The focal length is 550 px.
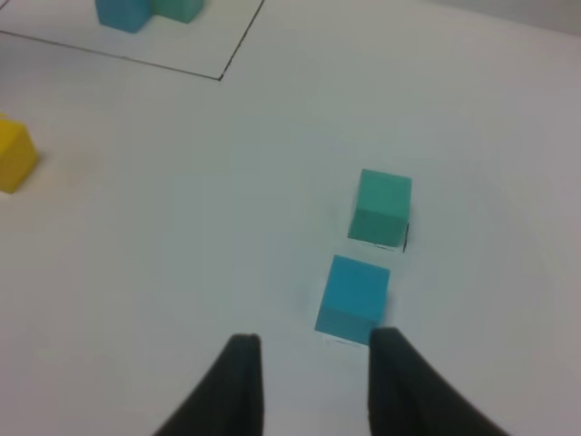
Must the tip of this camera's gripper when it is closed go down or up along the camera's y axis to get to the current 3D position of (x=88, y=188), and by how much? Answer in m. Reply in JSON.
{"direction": "up", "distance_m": 0.057}

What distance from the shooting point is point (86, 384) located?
13.38 inches

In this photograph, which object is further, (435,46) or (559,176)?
(435,46)

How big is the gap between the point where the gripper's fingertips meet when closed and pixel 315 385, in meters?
0.242

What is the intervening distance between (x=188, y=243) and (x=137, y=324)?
0.073 meters

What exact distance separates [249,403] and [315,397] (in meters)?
0.262

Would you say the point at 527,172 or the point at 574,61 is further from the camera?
the point at 574,61

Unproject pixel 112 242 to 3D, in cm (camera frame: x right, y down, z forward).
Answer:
(-13.1, 1.6, 40.8)

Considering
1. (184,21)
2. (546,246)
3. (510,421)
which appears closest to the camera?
(510,421)

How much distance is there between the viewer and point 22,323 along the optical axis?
0.363 metres

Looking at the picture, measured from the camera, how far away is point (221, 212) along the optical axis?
0.434 metres

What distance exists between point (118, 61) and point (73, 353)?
31.2 centimetres

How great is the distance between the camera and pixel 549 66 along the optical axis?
23.28 inches

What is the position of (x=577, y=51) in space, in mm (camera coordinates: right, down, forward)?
(322, -189, 614)

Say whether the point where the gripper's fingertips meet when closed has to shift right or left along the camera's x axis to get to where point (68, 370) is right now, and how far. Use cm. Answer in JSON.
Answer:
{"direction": "left", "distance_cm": 14.2}

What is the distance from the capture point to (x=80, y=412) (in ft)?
1.078

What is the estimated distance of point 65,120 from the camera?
48.8 centimetres

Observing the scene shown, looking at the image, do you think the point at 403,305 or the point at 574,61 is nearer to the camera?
the point at 403,305

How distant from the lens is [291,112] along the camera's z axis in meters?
0.516

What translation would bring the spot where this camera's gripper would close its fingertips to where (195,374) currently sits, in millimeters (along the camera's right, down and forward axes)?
(-64, 66, 229)

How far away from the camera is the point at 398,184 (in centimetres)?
42.1

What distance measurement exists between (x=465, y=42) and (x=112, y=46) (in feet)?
1.242

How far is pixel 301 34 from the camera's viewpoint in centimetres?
59.8

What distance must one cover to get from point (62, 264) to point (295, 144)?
0.217m

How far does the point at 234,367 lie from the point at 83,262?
1.075 ft

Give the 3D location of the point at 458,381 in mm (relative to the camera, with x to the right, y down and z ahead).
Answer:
(111, 104, 359)

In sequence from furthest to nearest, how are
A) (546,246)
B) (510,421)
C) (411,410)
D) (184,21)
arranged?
(184,21)
(546,246)
(510,421)
(411,410)
